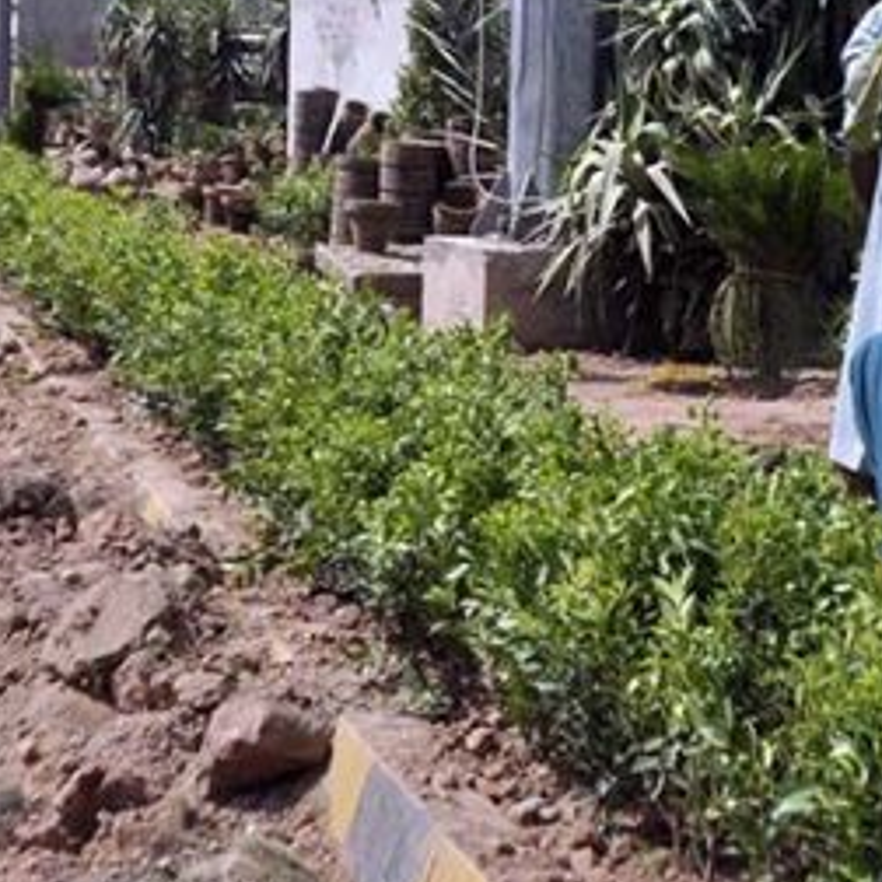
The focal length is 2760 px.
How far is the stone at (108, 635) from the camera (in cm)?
587.9
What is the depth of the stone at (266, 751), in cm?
499.6
